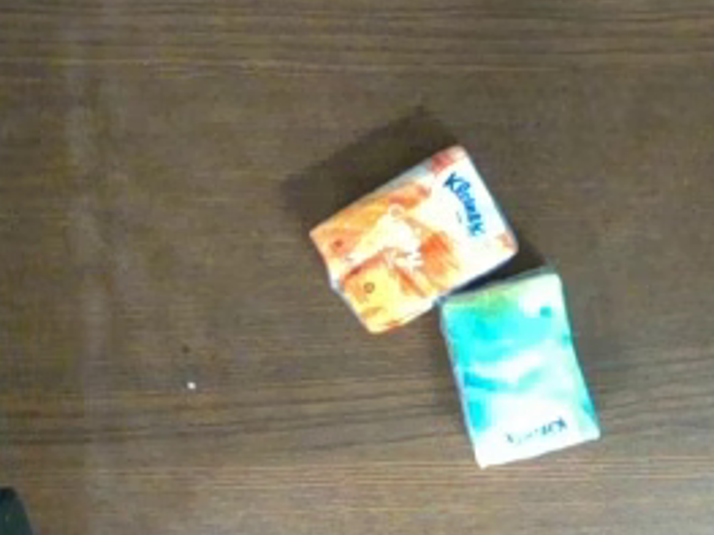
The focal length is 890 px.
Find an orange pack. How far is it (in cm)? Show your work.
Pixel: (416, 237)
Edge pixels: (338, 288), (489, 197)
Span in pixels = √((489 − 338)² + (288 − 197)²) = 176 px
True span ≈ 7.5 cm
Distance from the camera = focal length × true span ÷ span in pixels = 890 × 7.5 ÷ 176 = 37.9 cm
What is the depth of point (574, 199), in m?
0.402
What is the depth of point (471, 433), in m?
0.380
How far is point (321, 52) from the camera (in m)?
0.395
